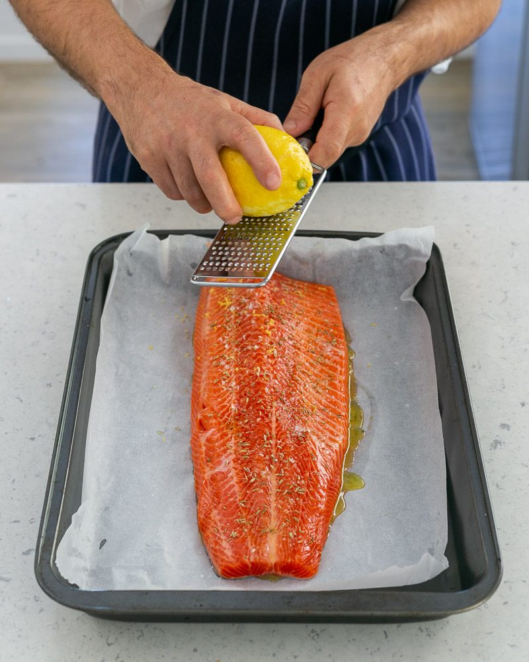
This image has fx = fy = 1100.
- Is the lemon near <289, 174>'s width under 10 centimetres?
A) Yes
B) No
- A
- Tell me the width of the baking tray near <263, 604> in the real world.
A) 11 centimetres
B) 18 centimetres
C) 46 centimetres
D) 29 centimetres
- D
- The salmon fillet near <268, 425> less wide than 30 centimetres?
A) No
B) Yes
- B
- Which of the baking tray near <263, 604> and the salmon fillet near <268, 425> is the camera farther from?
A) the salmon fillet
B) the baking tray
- A
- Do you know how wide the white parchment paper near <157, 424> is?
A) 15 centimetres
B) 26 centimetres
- B
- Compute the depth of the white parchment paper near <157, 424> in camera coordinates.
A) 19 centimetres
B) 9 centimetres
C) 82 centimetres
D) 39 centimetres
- C
